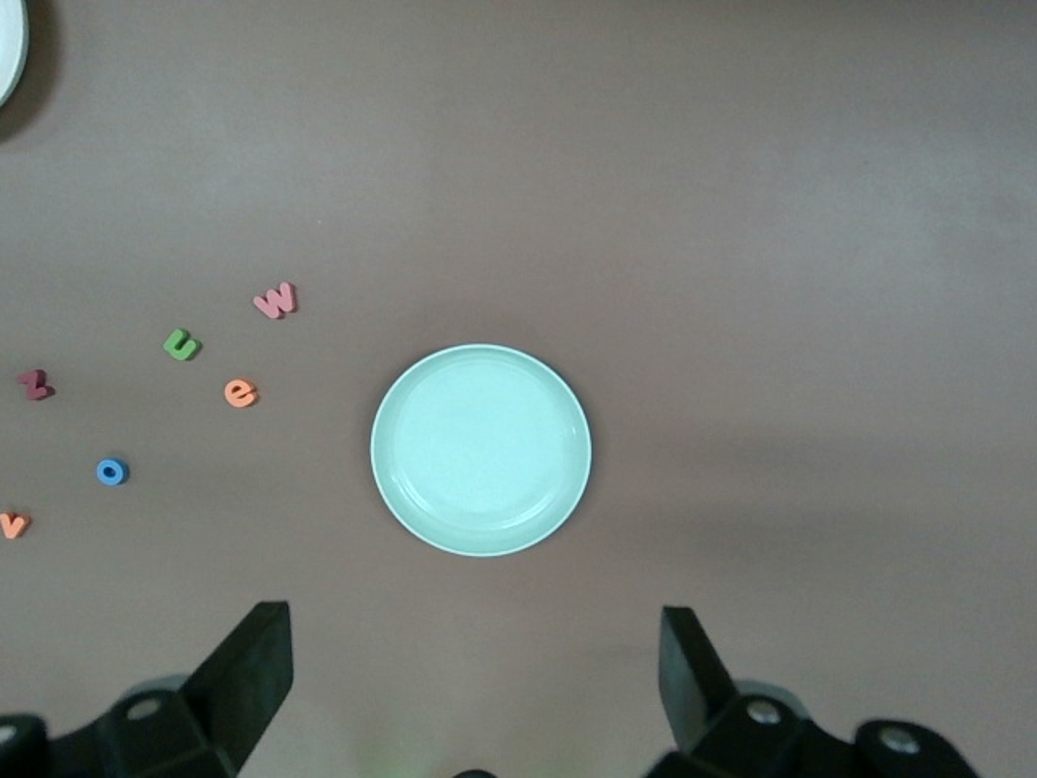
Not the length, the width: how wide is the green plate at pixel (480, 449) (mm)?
199 mm
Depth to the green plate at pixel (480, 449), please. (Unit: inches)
22.9 in
